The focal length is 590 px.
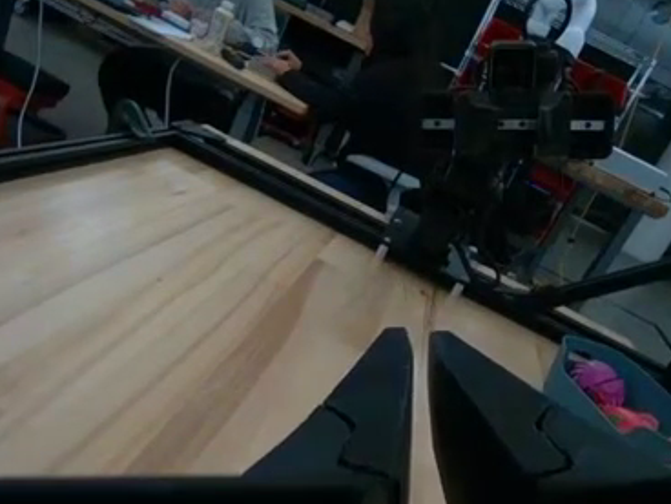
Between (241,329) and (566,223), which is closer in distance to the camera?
(241,329)

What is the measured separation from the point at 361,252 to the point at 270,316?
25.3 centimetres

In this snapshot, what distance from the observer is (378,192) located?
1912mm

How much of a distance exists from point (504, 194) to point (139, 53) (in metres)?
2.16

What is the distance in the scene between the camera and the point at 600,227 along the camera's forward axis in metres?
2.94

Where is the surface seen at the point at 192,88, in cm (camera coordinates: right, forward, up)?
(-58.3, 245.2, 66.7)

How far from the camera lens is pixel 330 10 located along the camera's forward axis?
15.903 ft

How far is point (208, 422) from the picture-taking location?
350 millimetres

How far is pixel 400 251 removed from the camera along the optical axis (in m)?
0.76

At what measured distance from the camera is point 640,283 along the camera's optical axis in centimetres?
72.3

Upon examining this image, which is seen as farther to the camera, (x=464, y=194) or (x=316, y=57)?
(x=316, y=57)

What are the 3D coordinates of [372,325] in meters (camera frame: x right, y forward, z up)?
(0.035, 0.547, -0.069)

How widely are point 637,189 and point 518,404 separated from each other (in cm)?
251.6

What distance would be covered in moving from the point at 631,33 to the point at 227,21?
3976 millimetres

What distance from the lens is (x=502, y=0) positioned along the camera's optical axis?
4.49 m

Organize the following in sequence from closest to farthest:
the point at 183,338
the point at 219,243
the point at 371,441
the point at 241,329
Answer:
1. the point at 371,441
2. the point at 183,338
3. the point at 241,329
4. the point at 219,243

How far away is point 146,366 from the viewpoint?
37.3cm

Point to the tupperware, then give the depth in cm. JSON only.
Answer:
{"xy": [633, 422], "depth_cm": 49.8}
